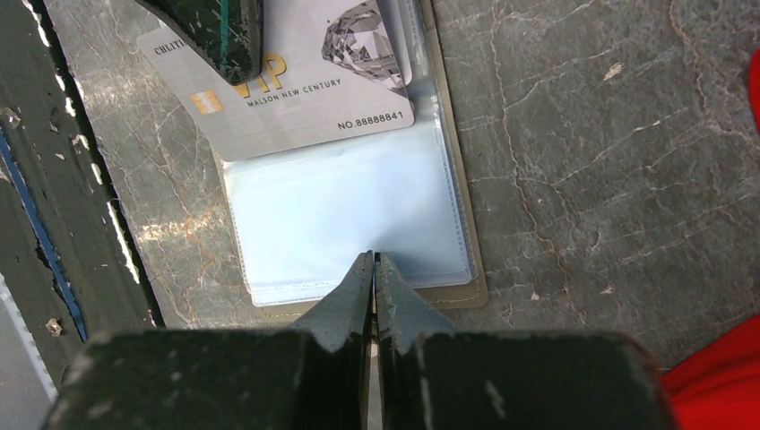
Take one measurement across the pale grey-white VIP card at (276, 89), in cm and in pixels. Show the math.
Actual span ≈ 4.4 cm
Endpoints: (264, 25), (289, 149)
Apparent span = √((289 - 264)² + (149 - 25)²) = 126 px
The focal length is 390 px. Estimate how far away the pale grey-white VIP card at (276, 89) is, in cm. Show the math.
Depth = focal length × actual span / apparent span = 390 × 4.4 / 126 = 13.6 cm
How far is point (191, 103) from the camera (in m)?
0.144
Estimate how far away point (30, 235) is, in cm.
22.3
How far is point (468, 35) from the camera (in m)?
0.126
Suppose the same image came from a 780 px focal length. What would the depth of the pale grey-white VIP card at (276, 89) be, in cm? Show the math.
Depth = focal length × actual span / apparent span = 780 × 4.4 / 126 = 27.2 cm
